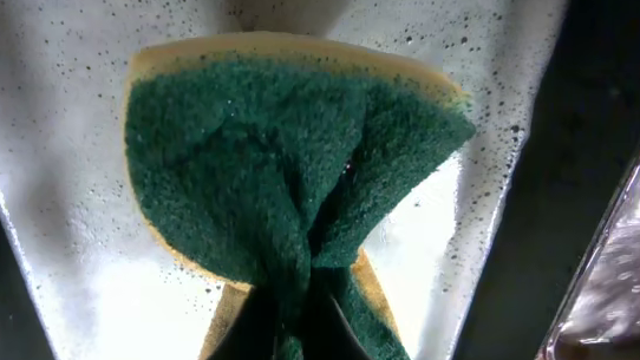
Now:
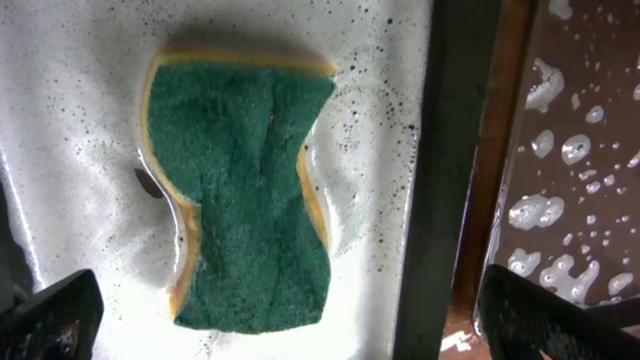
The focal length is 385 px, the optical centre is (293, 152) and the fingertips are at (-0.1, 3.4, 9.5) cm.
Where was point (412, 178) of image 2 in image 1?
[506, 189]
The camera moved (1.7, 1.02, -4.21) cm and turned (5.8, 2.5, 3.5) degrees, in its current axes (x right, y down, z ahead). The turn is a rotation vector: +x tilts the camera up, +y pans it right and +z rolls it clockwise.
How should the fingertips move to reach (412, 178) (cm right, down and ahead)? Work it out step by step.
Match in image 1: (506, 189)
Lens distortion: small
With the camera's turn undone = (506, 189) rotated by (-5.8, -2.5, -3.5) degrees = (490, 215)
Disparity in x = 490 - 412 = 78 px
Pixels from centre = 490 - 293 = 197 px
Depth = (focal length · move right - pixels from centre · move ahead) / disparity = (385 · 1.7 - 197 · (-4.21)) / 78 = (654.5 - (-829.37)) / 78 = 1483.87 / 78 = 19.0 cm
Right of the camera = (x - centre x) · depth / focal length = (412 - 293) · 19.0 / 385 = 5.9 cm
Down from the camera = (y - centre y) · depth / focal length = (178 - 152) · 19.0 / 385 = 1.3 cm
From the fingertips = (right, down, depth) - fingertips = (5.9, 1.3, 19.0) - (-0.1, 3.4, 9.5) = (6.0, -2.1, 9.5) cm
If I closed now, would that point be between the fingertips? no
